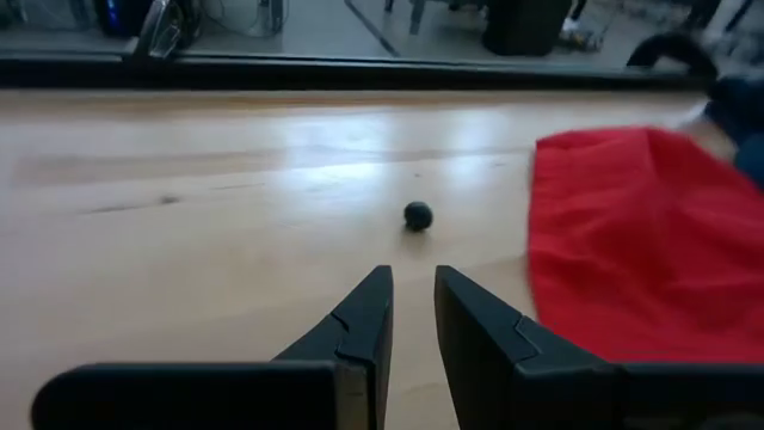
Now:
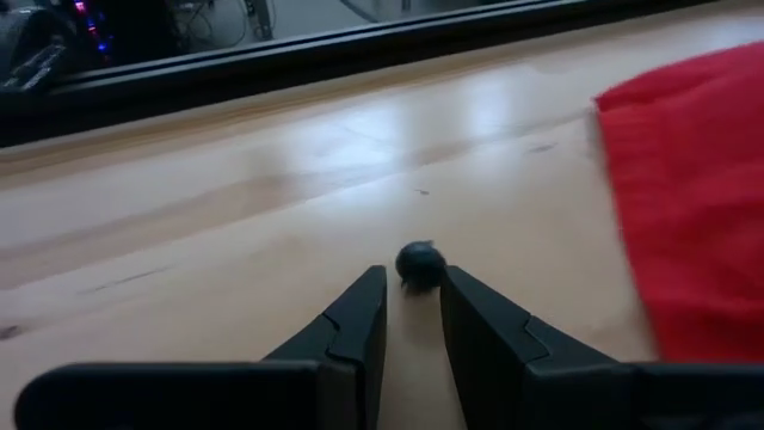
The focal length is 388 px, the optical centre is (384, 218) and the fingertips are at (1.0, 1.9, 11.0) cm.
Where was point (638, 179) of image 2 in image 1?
[546, 192]
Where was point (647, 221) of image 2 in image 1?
[545, 214]
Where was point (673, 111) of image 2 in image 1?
[577, 157]
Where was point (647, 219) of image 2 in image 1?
[545, 213]
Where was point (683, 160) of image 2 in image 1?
[573, 185]
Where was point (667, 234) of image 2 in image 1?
[552, 222]
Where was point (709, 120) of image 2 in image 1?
[592, 165]
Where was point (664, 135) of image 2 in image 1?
[568, 170]
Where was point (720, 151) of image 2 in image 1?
[593, 183]
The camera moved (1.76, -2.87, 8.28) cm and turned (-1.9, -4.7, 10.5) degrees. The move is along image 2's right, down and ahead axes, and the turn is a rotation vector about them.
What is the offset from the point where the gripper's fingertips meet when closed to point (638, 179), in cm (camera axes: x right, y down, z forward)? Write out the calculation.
Match in image 1: (546, 192)
Lens distortion: small
Corrected for the turn = (546, 192) rotated by (1.9, 4.7, -10.5) degrees = (576, 144)
Parallax in x = 576 - 638 = -62 px
Pixels from centre = 576 - 384 = 192 px
Depth = (focal length * move right - pixels from centre * move ahead) / parallax = (388 * 1.76 - 192 * 8.28) / (-62) = (682.88 - 1589.76) / (-62) = -906.88 / (-62) = 14.6 cm
Right of the camera = (x - centre x) * depth / focal length = (638 - 384) * 14.6 / 388 = 9.6 cm
Down from the camera = (y - centre y) * depth / focal length = (179 - 218) * 14.6 / 388 = -1.5 cm
Offset = (right, down, depth) - fingertips = (9.6, -1.5, 14.6) - (1.0, 1.9, 11.0) = (8.6, -3.4, 3.6) cm
Would closing now pinch that exact spot? no
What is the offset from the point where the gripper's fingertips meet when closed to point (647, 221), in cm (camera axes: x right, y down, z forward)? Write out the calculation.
Match in image 1: (545, 214)
Lens distortion: small
Corrected for the turn = (545, 214) rotated by (1.9, 4.7, -10.5) degrees = (579, 167)
Parallax in x = 579 - 647 = -68 px
Pixels from centre = 579 - 384 = 195 px
Depth = (focal length * move right - pixels from centre * move ahead) / parallax = (388 * 1.76 - 195 * 8.28) / (-68) = (682.88 - 1614.6) / (-68) = -931.72 / (-68) = 13.7 cm
Right of the camera = (x - centre x) * depth / focal length = (647 - 384) * 13.7 / 388 = 9.3 cm
Down from the camera = (y - centre y) * depth / focal length = (221 - 218) * 13.7 / 388 = 0.1 cm
Offset = (right, down, depth) - fingertips = (9.3, 0.1, 13.7) - (1.0, 1.9, 11.0) = (8.3, -1.8, 2.7) cm
Would closing now pinch that exact spot? no
